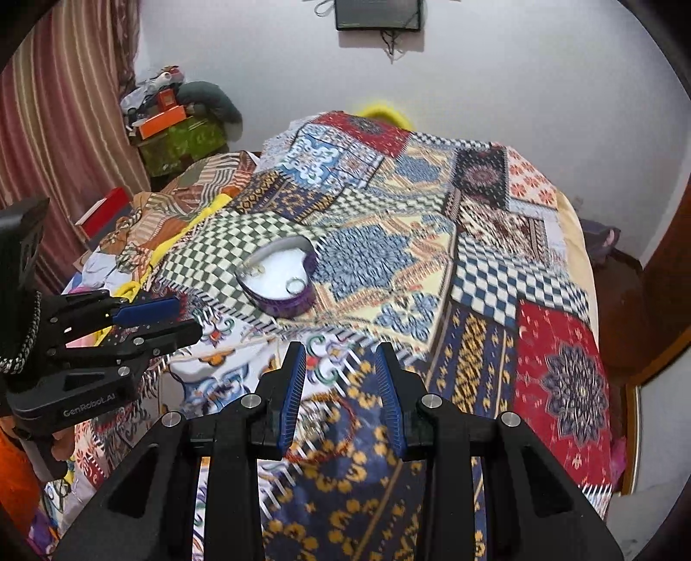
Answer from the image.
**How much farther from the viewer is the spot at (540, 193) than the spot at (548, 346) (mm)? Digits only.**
246

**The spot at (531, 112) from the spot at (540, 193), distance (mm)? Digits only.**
881

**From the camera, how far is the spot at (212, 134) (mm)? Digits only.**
1367

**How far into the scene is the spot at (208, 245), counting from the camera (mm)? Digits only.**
371

